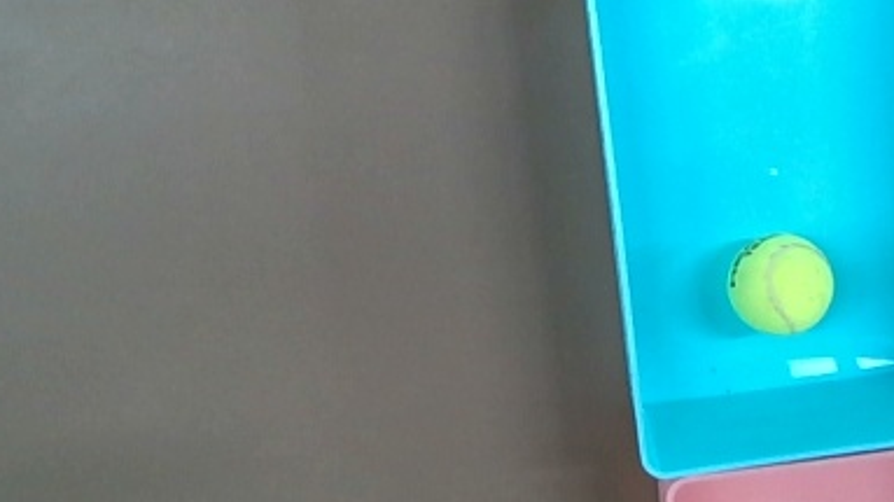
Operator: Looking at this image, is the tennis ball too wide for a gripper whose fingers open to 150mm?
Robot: no
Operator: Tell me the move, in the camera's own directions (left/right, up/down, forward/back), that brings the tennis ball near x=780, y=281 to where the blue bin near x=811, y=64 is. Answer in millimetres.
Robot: 34mm to the right; 143mm up; 42mm forward
